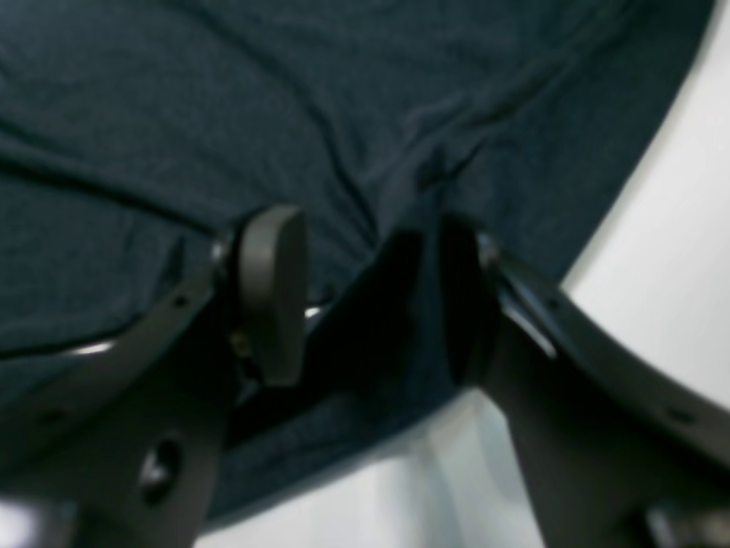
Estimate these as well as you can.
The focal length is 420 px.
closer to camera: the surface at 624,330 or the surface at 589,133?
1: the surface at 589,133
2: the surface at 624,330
2
